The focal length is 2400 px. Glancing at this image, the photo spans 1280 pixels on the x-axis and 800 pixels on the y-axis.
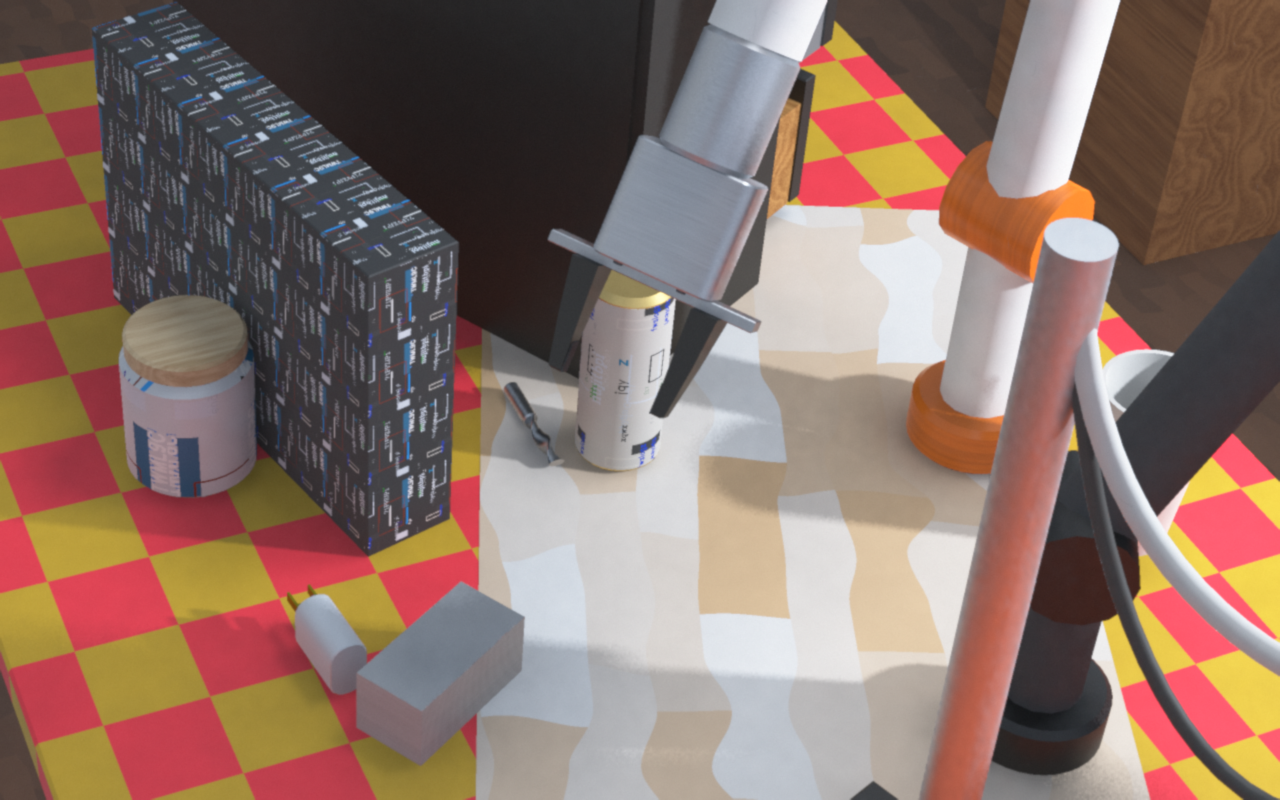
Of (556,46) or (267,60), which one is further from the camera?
(267,60)

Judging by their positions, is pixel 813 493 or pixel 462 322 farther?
pixel 462 322

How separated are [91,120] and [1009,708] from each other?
821mm

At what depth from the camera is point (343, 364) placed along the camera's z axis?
1.33 metres

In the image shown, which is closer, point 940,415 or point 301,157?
point 301,157

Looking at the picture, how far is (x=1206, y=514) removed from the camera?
1481 mm

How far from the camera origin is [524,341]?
155.2cm

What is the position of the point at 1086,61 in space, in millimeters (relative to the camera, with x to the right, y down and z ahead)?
(248, -188, 1332)

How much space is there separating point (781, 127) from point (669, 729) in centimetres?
48.3

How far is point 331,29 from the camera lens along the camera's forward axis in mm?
1514

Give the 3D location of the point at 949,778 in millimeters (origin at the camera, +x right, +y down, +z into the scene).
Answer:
(149, 183, 1155)

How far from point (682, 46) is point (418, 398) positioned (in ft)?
0.85

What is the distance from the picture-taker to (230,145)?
4.433ft

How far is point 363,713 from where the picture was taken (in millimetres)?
1283

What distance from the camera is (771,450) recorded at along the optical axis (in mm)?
1498

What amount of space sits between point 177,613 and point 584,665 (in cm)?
23.2

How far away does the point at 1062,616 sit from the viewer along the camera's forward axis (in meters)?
1.23
